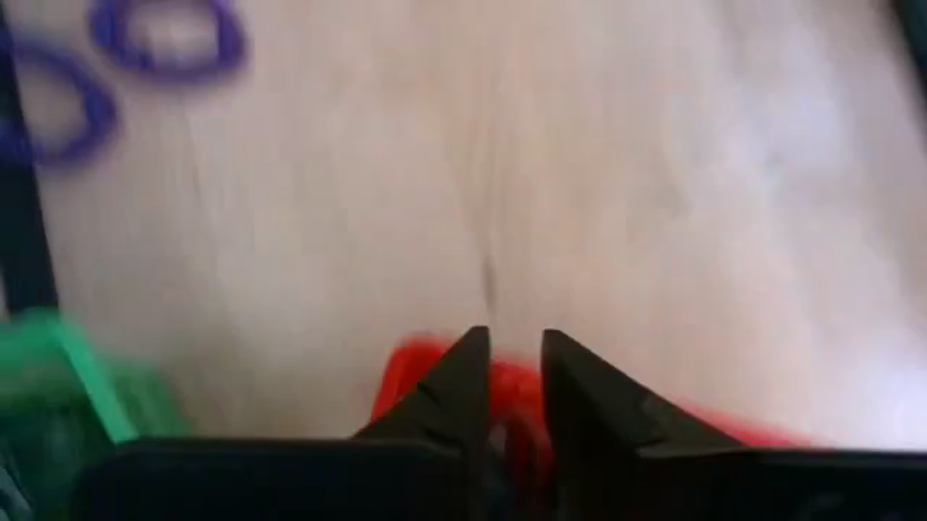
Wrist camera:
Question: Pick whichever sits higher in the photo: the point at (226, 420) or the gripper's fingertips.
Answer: the gripper's fingertips

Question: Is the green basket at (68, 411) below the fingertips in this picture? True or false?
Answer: true

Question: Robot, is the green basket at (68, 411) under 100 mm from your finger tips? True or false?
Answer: false

